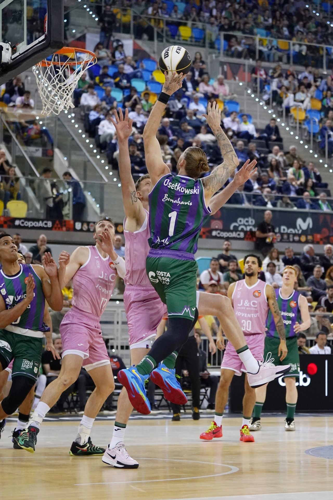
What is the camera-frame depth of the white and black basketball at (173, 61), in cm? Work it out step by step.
Edges: (158, 61), (191, 61)
True size across the line of sight ≈ 27.5 cm
Size in pixels = 191 - 158 = 33 px
Focal length ≈ 720 px
Depth = focal length * true size / size in pixels = 720 * 27.5 / 33 = 600.0 cm
